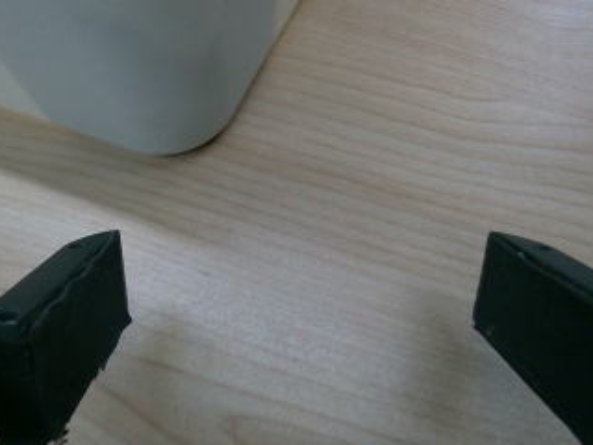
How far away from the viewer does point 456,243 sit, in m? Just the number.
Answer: 0.123
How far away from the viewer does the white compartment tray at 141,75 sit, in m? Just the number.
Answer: 0.095
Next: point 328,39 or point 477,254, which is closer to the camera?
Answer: point 477,254
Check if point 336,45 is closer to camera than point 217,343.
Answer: no
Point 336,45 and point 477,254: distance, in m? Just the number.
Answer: 0.096
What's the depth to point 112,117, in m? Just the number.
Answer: 0.112
